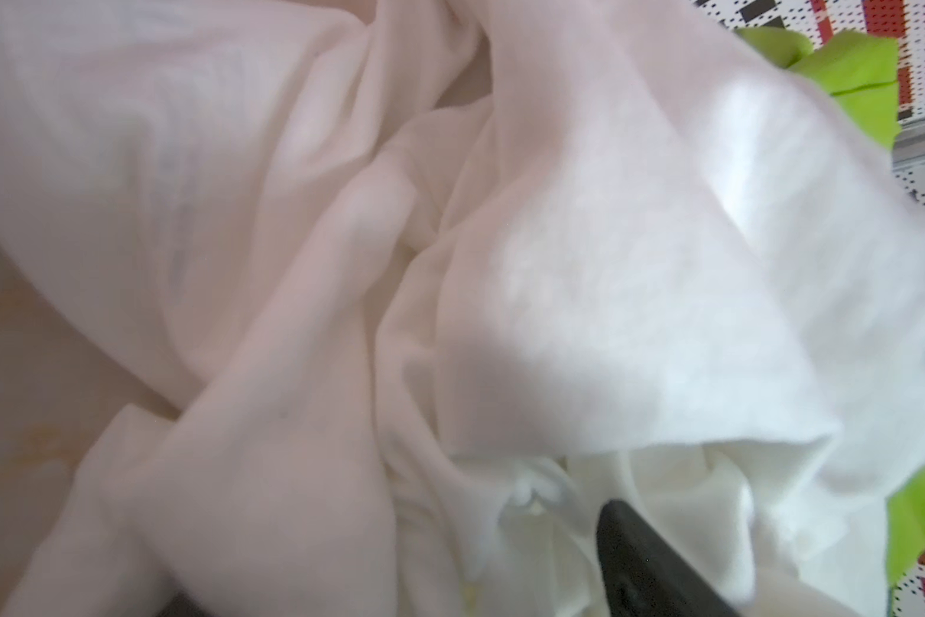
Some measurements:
- What's the sideways correction so the jaws line up with the white cloth seen at (622, 269)?
- right by 32 mm
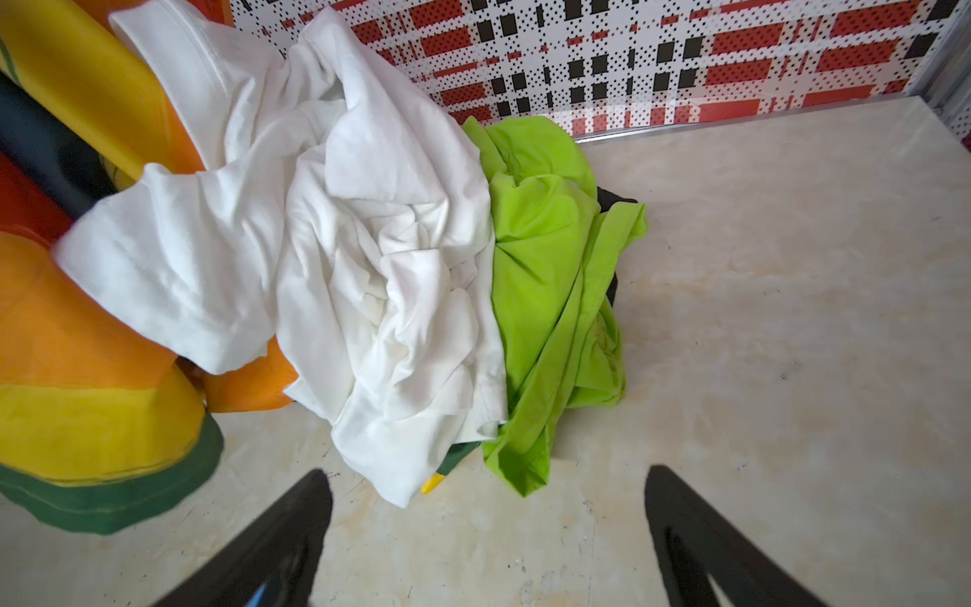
- What's the sideways correction so the jaws line up with the lime-green cloth seen at (561, 243)?
- right by 57 mm
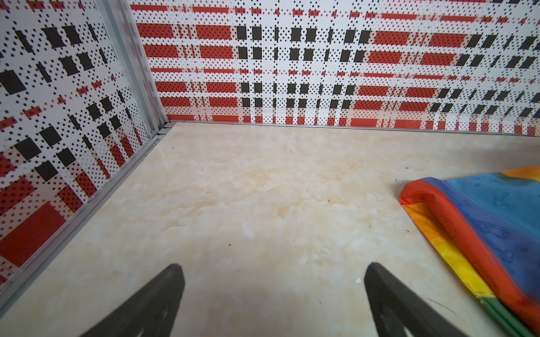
- What's the sideways correction so the jaws line up with the rainbow cloth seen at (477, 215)?
- right by 259 mm
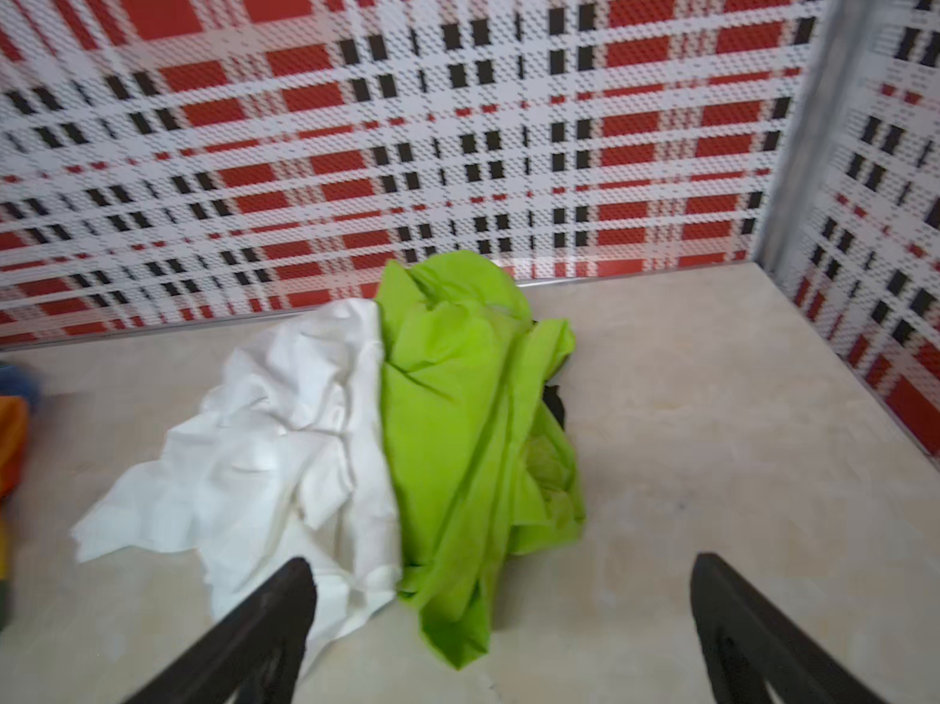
- What's the sideways correction so the jaws line up with the green cloth seen at (482, 459)?
- left by 12 mm
